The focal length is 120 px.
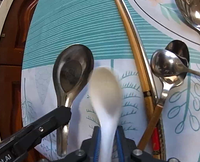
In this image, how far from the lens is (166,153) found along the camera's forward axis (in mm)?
92

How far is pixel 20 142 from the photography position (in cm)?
6.7

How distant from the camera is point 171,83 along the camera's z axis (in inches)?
3.72

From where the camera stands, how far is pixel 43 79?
0.192 meters

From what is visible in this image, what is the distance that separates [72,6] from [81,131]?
197 mm

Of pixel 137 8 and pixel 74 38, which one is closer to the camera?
pixel 137 8

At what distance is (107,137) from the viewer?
10.5 cm

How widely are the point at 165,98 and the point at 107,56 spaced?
0.076 m

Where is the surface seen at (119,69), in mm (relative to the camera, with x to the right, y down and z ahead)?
(21, -12, 125)

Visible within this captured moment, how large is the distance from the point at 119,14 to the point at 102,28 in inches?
1.07

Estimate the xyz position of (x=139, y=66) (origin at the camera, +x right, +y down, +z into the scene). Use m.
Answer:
(0.037, -0.014, 0.110)

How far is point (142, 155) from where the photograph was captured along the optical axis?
2.59 inches

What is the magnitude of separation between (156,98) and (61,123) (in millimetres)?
98

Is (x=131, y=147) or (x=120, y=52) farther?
(x=120, y=52)

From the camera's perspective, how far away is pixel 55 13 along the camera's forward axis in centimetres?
19.3

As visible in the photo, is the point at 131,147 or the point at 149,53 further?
the point at 149,53

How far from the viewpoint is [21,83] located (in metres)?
0.244
